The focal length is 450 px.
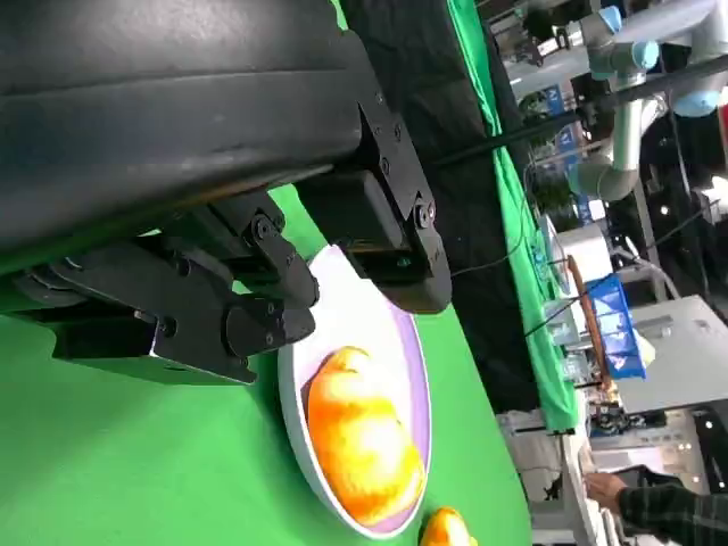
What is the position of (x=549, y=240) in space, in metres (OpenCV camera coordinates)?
(0.621, -0.119, 1.547)

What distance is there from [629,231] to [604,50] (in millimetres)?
4806

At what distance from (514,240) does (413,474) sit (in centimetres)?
72.7

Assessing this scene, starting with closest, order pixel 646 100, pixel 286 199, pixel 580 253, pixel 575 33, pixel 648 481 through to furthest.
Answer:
pixel 286 199, pixel 575 33, pixel 646 100, pixel 580 253, pixel 648 481

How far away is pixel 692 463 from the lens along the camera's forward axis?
190.17 inches

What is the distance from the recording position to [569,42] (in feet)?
4.350

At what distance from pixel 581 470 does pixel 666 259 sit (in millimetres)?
5161

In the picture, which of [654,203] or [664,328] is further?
[654,203]

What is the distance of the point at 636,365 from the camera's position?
0.980 metres

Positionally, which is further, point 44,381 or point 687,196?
point 687,196

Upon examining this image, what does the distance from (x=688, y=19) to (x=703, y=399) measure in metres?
1.157

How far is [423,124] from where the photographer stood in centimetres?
86.8

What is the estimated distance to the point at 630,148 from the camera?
1373 millimetres

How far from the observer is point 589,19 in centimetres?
128.5

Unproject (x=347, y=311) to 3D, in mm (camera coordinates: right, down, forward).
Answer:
(-17, 27, 338)

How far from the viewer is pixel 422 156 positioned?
2.922 feet

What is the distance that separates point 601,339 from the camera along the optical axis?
101.5 centimetres

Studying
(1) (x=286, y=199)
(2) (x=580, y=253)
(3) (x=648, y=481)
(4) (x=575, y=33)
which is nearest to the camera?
(1) (x=286, y=199)

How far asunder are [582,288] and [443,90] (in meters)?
0.587

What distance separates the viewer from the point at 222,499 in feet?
0.635

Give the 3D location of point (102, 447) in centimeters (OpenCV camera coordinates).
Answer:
(-9.3, 6.0, 15.4)

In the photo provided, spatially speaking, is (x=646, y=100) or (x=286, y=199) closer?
(x=286, y=199)

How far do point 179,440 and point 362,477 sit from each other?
3.81 inches
